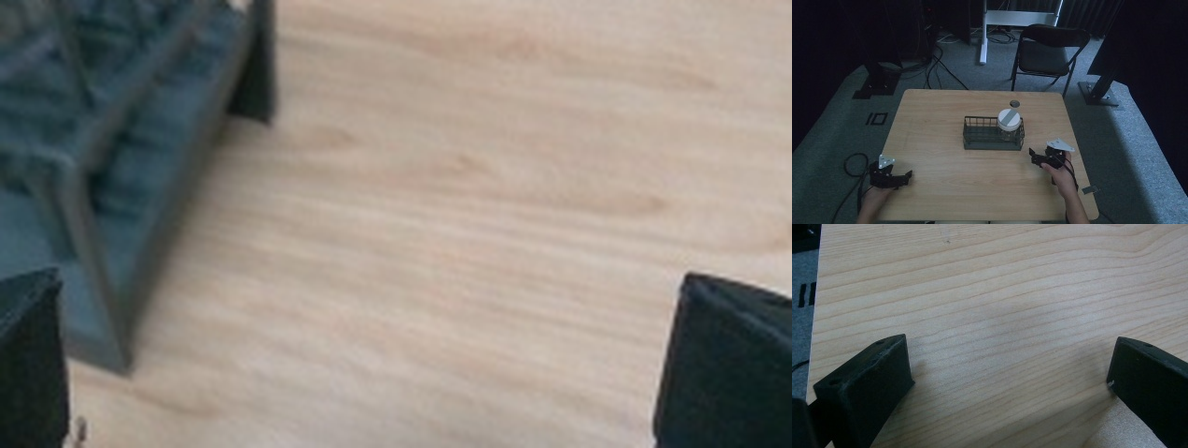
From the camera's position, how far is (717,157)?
22.4cm

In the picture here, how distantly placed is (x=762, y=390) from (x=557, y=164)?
14.0cm

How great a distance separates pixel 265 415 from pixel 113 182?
6.2cm

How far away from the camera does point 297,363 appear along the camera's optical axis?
166 mm

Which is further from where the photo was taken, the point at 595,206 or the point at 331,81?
the point at 331,81

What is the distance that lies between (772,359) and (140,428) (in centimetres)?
11.9

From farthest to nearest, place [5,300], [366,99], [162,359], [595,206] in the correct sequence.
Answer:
[366,99], [595,206], [162,359], [5,300]

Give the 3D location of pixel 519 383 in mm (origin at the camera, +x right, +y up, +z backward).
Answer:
(26, -35, -168)

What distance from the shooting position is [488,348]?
0.569 feet

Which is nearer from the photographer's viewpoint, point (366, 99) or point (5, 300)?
point (5, 300)

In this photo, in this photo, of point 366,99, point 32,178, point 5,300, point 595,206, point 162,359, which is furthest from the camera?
point 366,99

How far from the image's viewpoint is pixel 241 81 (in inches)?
8.44

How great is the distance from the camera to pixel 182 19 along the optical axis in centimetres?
15.8

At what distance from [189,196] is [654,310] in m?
0.119

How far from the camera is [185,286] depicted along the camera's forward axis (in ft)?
0.585

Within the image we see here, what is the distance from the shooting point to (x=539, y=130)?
22.7 centimetres

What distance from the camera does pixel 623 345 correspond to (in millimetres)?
177

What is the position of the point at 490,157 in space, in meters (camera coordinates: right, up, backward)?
(0.026, 0.018, -0.218)

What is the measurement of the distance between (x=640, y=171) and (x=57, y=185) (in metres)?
0.154

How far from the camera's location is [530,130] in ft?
0.745

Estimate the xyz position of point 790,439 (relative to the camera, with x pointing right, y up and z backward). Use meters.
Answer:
(0.038, -0.021, -0.078)

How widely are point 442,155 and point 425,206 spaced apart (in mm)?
22

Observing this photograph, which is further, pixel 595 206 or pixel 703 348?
pixel 595 206
